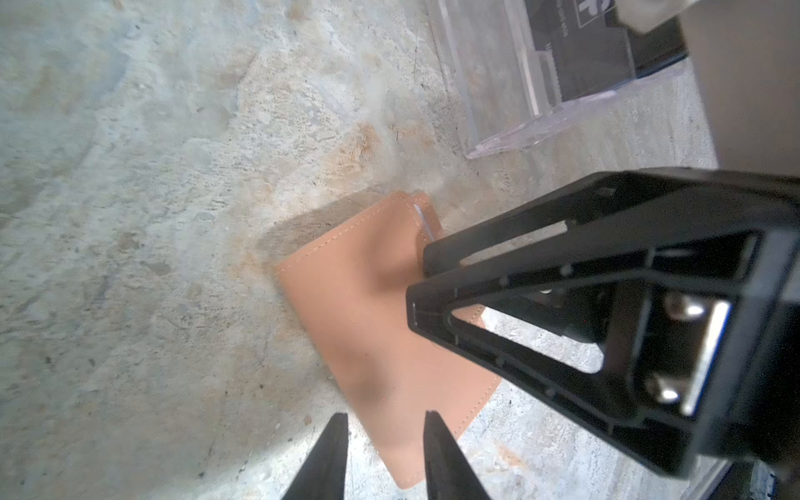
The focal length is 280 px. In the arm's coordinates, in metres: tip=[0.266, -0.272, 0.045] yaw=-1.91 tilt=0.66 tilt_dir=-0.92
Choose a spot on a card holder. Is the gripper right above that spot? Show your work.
Card holder: pixel (359, 330)
Where the gripper would land: (358, 394)
Error right in the picture ~ 0.000 m
Error up in the picture ~ 0.025 m
Picture right, in the arm's axes = (cos(yaw), sin(yaw)) = (cos(-1.91), sin(-1.91)) = (-0.333, -0.943)
Picture up, in the arm's axes = (-sin(yaw), cos(yaw)) = (0.943, -0.333)
Move = error right * picture right + error up * picture up = 0.000 * (-0.333, -0.943) + 0.025 * (0.943, -0.333) = (0.024, -0.008) m
Target = tip + move = (0.266, -0.272) + (0.024, -0.008) = (0.290, -0.280) m
Length of the move = sqrt(0.024**2 + (-0.008)**2) = 0.025 m
Lined up (within 0.02 m)? 0.025 >= 0.02, so no
